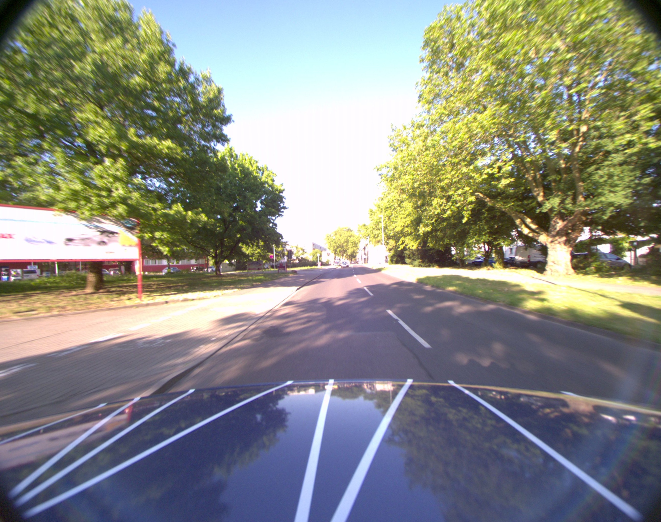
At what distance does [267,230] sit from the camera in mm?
21885

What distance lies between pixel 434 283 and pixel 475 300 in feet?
15.0

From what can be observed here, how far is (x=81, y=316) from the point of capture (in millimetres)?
7216

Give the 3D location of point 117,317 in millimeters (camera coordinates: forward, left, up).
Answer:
(7415, 6839, -1708)

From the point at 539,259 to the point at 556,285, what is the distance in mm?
16185

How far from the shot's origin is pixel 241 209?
18452 mm

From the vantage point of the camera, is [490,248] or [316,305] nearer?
[316,305]

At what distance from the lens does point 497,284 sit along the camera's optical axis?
11.3 m

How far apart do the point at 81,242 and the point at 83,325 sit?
3069mm

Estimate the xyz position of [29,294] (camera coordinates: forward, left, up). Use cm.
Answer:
(1109, 1441, -148)

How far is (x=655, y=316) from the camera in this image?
531 cm

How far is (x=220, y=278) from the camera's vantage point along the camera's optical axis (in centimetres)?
2024

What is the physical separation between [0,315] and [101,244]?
323 cm

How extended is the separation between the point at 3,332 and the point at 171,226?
5.26 metres

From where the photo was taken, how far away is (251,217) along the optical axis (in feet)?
60.5

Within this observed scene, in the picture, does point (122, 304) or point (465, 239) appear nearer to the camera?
point (122, 304)

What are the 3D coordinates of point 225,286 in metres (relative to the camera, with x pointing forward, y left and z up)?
(13.92, 6.40, -1.38)

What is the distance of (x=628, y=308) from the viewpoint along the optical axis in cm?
591

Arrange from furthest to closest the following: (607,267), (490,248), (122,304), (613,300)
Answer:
1. (490,248)
2. (607,267)
3. (122,304)
4. (613,300)

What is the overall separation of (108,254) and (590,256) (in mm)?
28154

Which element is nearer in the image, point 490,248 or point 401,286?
point 401,286

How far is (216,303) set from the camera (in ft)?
32.2

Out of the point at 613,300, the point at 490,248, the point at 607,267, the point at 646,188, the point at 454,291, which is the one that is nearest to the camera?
the point at 613,300
